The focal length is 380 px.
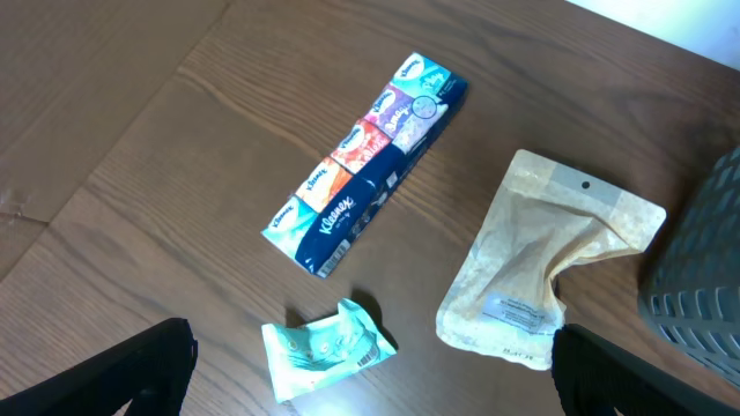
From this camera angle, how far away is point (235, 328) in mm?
419

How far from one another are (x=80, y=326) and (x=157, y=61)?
34.3 centimetres

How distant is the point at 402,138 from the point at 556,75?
22.7 centimetres

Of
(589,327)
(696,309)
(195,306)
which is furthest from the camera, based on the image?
(195,306)

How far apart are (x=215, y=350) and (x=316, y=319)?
0.12 metres

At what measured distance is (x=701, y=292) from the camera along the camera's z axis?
0.946ft

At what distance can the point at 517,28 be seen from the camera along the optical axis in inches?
19.09

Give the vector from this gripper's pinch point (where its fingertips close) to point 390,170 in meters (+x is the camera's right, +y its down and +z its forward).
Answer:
(0.020, -0.074, 0.300)

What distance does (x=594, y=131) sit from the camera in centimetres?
43.9

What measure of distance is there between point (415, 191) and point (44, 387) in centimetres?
39.7

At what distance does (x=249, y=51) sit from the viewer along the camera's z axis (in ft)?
1.69

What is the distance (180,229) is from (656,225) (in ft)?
1.65

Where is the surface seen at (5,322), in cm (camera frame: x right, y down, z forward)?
(-44.2, 13.7, 44.8)

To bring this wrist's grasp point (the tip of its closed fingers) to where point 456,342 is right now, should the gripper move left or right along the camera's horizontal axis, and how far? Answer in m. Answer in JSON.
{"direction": "right", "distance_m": 0.086}

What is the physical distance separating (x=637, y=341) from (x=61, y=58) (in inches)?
26.53

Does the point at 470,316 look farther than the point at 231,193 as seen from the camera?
No

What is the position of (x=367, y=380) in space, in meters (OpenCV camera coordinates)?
(-0.006, 0.180, 0.392)

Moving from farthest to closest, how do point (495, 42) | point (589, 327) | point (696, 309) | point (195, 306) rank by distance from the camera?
point (495, 42) → point (195, 306) → point (589, 327) → point (696, 309)

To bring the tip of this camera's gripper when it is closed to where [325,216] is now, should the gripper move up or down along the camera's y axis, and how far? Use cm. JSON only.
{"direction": "up", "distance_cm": 2.6}

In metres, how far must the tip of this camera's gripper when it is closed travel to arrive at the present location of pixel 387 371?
0.33

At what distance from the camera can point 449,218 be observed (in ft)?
1.41

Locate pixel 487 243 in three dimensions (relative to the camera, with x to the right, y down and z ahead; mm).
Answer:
(124, 37, 407)

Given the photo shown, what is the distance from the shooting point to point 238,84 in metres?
0.50

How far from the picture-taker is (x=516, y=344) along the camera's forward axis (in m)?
0.35

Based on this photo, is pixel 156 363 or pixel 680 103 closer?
pixel 156 363

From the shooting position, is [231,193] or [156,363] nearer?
[156,363]

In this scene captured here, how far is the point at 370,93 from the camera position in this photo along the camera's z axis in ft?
1.57
